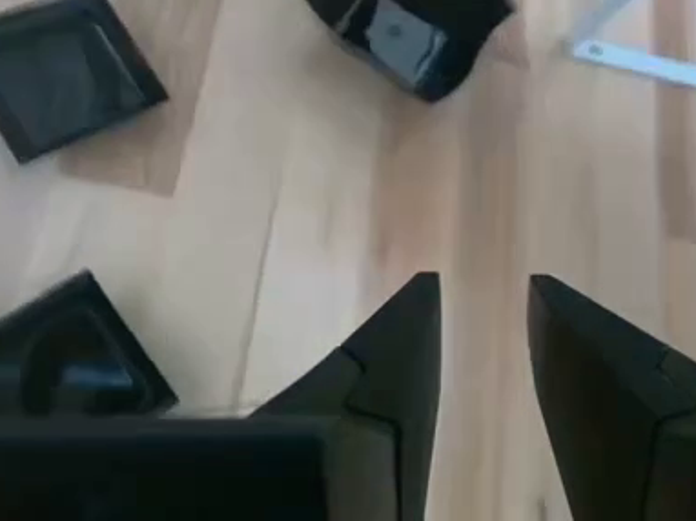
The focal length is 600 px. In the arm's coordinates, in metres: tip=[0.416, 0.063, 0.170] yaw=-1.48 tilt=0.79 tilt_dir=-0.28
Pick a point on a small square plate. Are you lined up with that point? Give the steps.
Small square plate: at (53, 66)
Going straight down, the gripper lands at: (319, 369)
Error right in the picture ≈ -0.123 m
Error up in the picture ≈ 0.118 m
Picture right, in the arm's axes = (cos(yaw), sin(yaw)) = (cos(-1.48), sin(-1.48)) = (0.091, -0.996)
Picture up, in the arm's axes = (-sin(yaw), cos(yaw)) = (0.996, 0.091)
Move = error right × picture right + error up × picture up = -0.123 × (0.091, -0.996) + 0.118 × (0.996, 0.091) = (0.106, 0.133) m
Goal = tip + move = (0.416, 0.063) + (0.106, 0.133) = (0.522, 0.196) m
Length of the move = √(0.106² + 0.133²) = 0.170 m
Lined up (within 0.02 m)? 0.170 ≥ 0.02, so no
